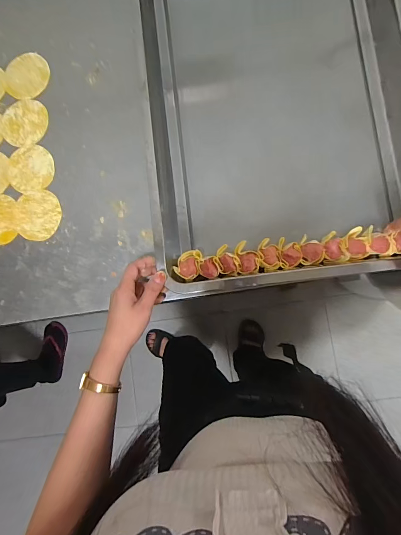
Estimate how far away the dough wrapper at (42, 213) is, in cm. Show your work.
Opposite edges: (42, 191), (42, 241)
Actual size ≈ 8.3 cm
Apparent size = 241 - 191 = 50 px
Focal length ≈ 320 px
Distance = focal length · actual size / apparent size = 320 · 8.3 / 50 = 53.1 cm
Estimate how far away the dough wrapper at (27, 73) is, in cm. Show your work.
Opposite edges: (27, 52), (27, 99)
Actual size ≈ 8.1 cm
Apparent size = 99 - 52 = 47 px
Distance = focal length · actual size / apparent size = 320 · 8.1 / 47 = 55.1 cm
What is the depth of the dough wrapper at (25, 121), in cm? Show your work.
Opposite edges: (25, 99), (25, 148)
Actual size ≈ 8.4 cm
Apparent size = 148 - 99 = 49 px
Distance = focal length · actual size / apparent size = 320 · 8.4 / 49 = 54.9 cm
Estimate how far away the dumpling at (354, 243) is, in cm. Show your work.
Opposite edges: (353, 228), (361, 259)
Actual size ≈ 4.6 cm
Apparent size = √((361 - 353)² + (259 - 228)²) = 32 px
Distance = focal length · actual size / apparent size = 320 · 4.6 / 32 = 46.0 cm
